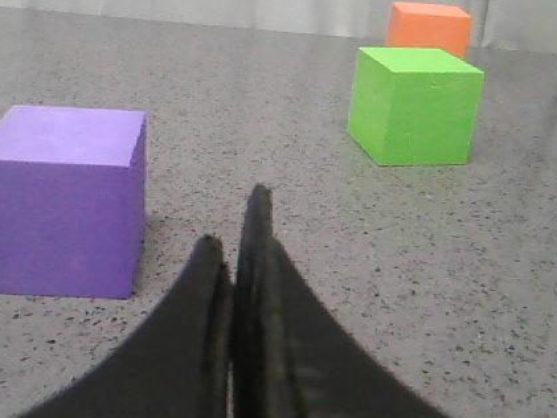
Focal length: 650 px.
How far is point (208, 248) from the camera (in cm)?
12.1
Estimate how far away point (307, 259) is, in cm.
30.0
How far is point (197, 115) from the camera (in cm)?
47.0
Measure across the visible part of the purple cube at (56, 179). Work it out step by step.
Physical span ≈ 8.2 cm
Opposite edges: (52, 295), (59, 107)
Span in pixels = sqrt((59 - 52)^2 + (295 - 107)^2) = 188 px
